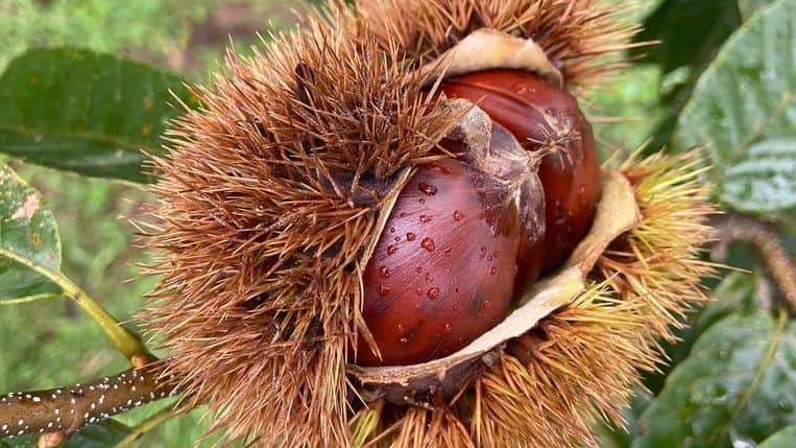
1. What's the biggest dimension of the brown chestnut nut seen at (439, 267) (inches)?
Around 1.1 inches, longest side.
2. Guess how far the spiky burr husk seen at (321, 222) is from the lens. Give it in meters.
0.162 meters.
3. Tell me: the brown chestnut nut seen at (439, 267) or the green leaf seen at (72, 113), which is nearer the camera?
The brown chestnut nut sits closer.
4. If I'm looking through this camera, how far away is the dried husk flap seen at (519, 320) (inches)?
About 6.7 inches from the camera.
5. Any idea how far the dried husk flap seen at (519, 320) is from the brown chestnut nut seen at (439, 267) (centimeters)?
Roughly 1.5 centimeters.
